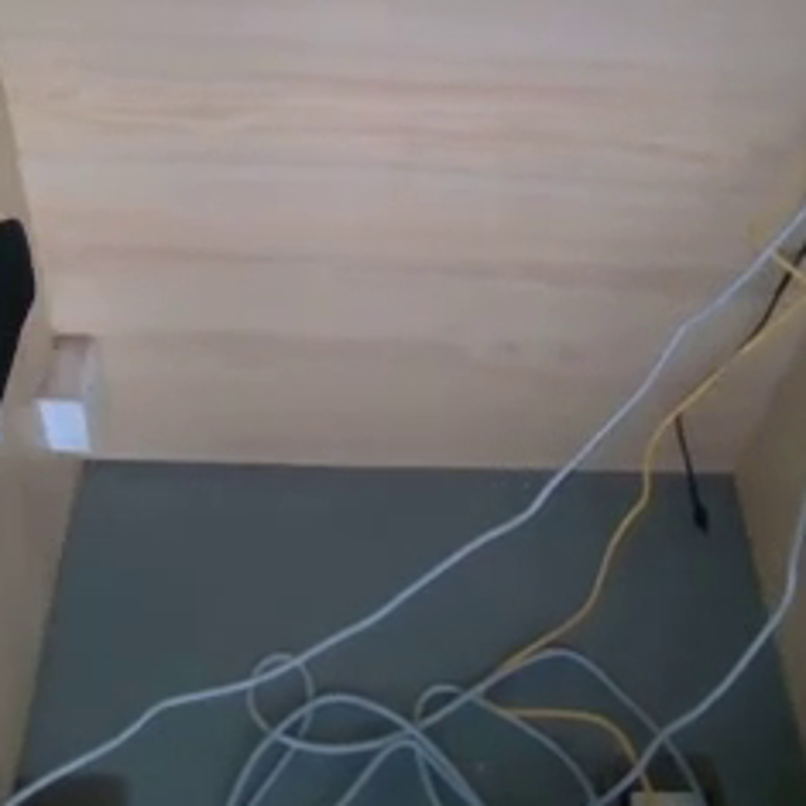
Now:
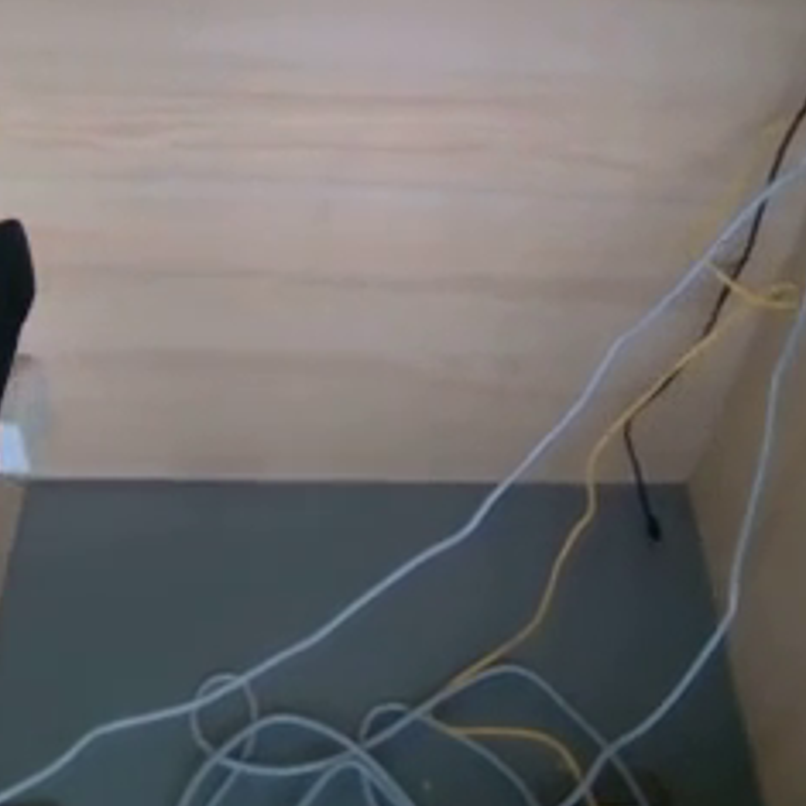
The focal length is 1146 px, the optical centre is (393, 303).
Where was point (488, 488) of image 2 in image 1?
[546, 475]
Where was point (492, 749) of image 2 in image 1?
[544, 731]
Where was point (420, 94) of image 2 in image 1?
[492, 81]
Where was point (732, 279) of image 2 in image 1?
[794, 268]
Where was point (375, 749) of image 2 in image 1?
[429, 729]
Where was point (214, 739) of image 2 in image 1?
[271, 716]
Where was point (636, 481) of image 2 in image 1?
[686, 471]
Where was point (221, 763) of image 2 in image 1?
[278, 740]
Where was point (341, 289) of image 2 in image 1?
[403, 275]
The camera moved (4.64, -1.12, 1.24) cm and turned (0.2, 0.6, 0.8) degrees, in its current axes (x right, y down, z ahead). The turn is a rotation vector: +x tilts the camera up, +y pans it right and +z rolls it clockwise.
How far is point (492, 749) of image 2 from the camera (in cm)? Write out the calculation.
Same point in image 1: (544, 731)
Lens distortion: small
With the camera's turn undone = (544, 731) rotated by (-0.2, -0.6, -0.8) degrees = (538, 733)
Disparity in x = 538 - 492 = 46 px
Pixels from centre = 538 - 393 = 145 px
Depth = (focal length * move right - pixels from centre * move ahead) / disparity = (1146 * 4.64 - 145 * 1.24) / 46 = (5317.44 - 179.8) / 46 = 5137.64 / 46 = 111.7 cm
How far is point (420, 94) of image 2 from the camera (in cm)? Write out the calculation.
Same point in image 1: (492, 81)
Lens distortion: small
With the camera's turn undone = (492, 81) rotated by (-0.2, -0.6, -0.8) degrees = (477, 84)
Disparity in x = 477 - 420 = 57 px
Pixels from centre = 477 - 393 = 84 px
Depth = (focal length * move right - pixels from centre * move ahead) / disparity = (1146 * 4.64 - 84 * 1.24) / 57 = (5317.44 - 104.16) / 57 = 5213.28 / 57 = 91.5 cm
